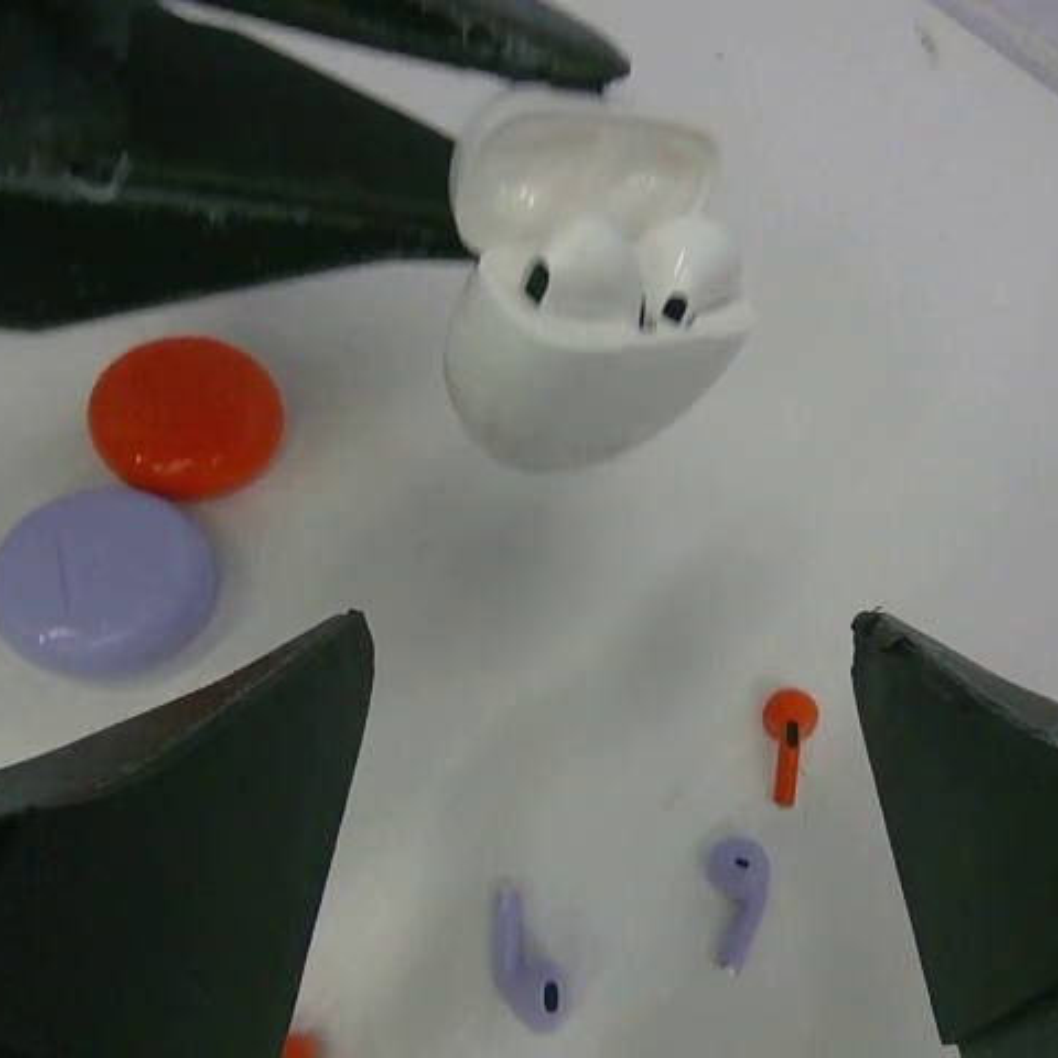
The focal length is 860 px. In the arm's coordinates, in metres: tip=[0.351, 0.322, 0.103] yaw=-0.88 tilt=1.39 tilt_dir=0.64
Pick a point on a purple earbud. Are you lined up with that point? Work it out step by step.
Purple earbud: at (737, 869)
Spot straight below the gripper: (528, 755)
Error right in the image ≈ 0.053 m
Error up in the image ≈ -0.028 m
Image right, in the arm's axes = (cos(yaw), sin(yaw)) = (cos(-0.88), sin(-0.88)) = (0.637, -0.771)
Image up, in the arm's axes = (-sin(yaw), cos(yaw)) = (0.771, 0.637)
Move = error right × image right + error up × image up = 0.053 × (0.637, -0.771) + (-0.028) × (0.771, 0.637) = (0.012, -0.059) m
Goal = tip + move = (0.351, 0.322) + (0.012, -0.059) = (0.363, 0.263) m
Distance to move = √(0.012² + (-0.059)²) = 0.060 m
Lined up (within 0.02 m)? 0.060 ≥ 0.02, so no
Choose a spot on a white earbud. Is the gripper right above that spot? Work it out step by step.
White earbud: at (693, 270)
Spot straight below the gripper: (528, 755)
Error right in the image ≈ -0.002 m
Error up in the image ≈ 0.029 m
Image right, in the arm's axes = (cos(yaw), sin(yaw)) = (cos(-0.88), sin(-0.88)) = (0.637, -0.771)
Image up, in the arm's axes = (-sin(yaw), cos(yaw)) = (0.771, 0.637)
Move = error right × image right + error up × image up = -0.002 × (0.637, -0.771) + 0.029 × (0.771, 0.637) = (0.021, 0.020) m
Goal = tip + move = (0.351, 0.322) + (0.021, 0.020) = (0.372, 0.342) m
Distance to move = √(0.021² + 0.020²) = 0.029 m
Lined up (within 0.02 m)? 0.029 ≥ 0.02, so no
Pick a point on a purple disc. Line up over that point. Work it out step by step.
Purple disc: at (100, 589)
Spot straight below the gripper: (528, 755)
Error right in the image ≈ -0.107 m
Error up in the image ≈ 0.029 m
Image right, in the arm's axes = (cos(yaw), sin(yaw)) = (cos(-0.88), sin(-0.88)) = (0.637, -0.771)
Image up, in the arm's axes = (-sin(yaw), cos(yaw)) = (0.771, 0.637)
Move = error right × image right + error up × image up = -0.107 × (0.637, -0.771) + 0.029 × (0.771, 0.637) = (-0.046, 0.101) m
Goal = tip + move = (0.351, 0.322) + (-0.046, 0.101) = (0.305, 0.423) m
Distance to move = √((-0.046)² + 0.101²) = 0.111 m
Lined up before moving (within 0.02 m)? 0.111 ≥ 0.02, so no
